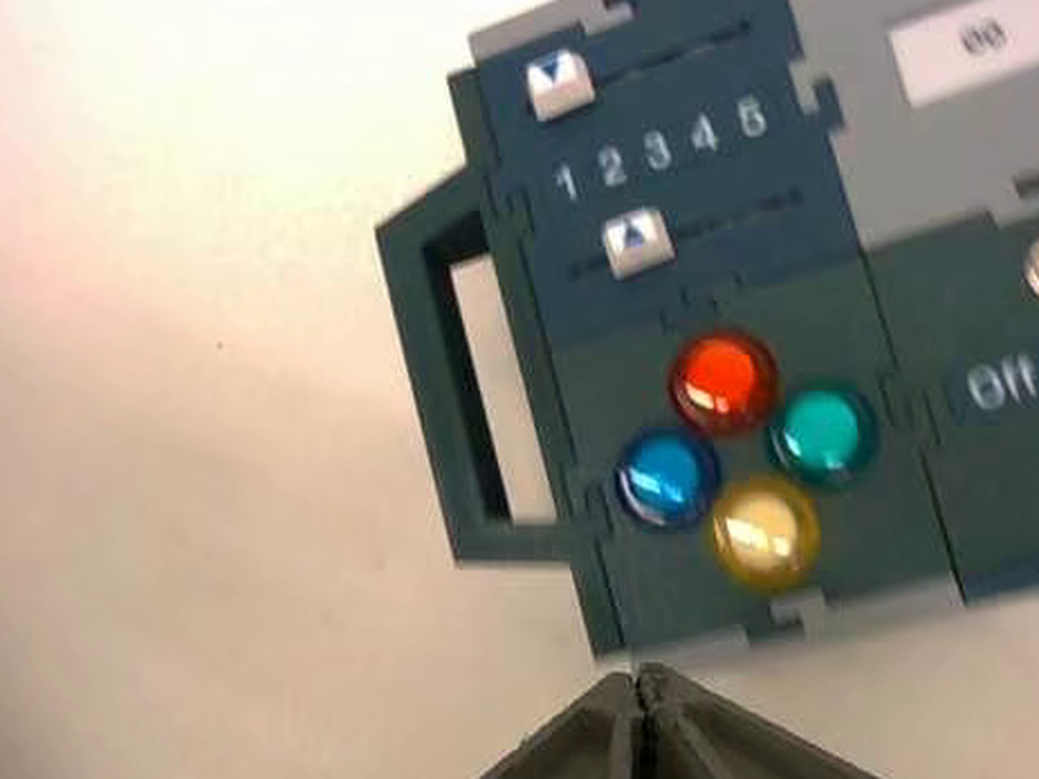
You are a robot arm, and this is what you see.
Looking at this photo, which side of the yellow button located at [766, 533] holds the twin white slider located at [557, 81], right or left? Left.
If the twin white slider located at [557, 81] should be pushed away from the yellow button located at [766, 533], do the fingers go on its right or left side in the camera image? Right.
